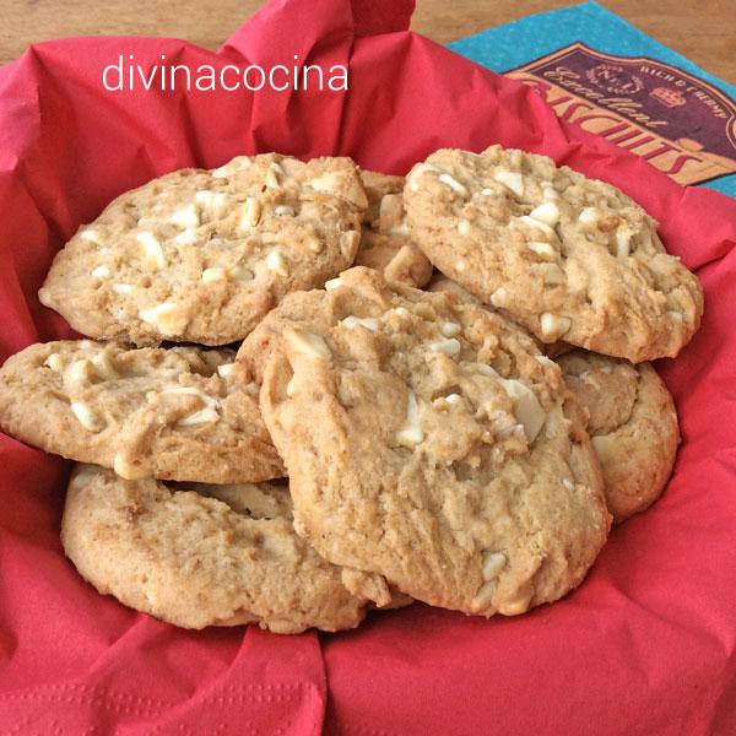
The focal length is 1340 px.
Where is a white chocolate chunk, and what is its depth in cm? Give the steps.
Position in the image: (525, 406)
Opposite edges: (510, 379), (537, 433)
Apparent size = √((537 - 510)² + (433 - 379)²) = 60 px
True size ≈ 1.2 cm
Distance from the camera = focal length · true size / apparent size = 1340 · 1.2 / 60 = 26.8 cm
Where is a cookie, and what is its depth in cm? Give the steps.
Position in the image: (429, 444)
Opposite edges: (279, 308), (580, 580)
Apparent size = √((580 - 279)² + (580 - 308)²) = 406 px
True size ≈ 7.9 cm
Distance from the camera = focal length · true size / apparent size = 1340 · 7.9 / 406 = 26.1 cm
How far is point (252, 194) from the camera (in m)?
0.32
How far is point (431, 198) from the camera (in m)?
0.30
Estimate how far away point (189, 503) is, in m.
0.27
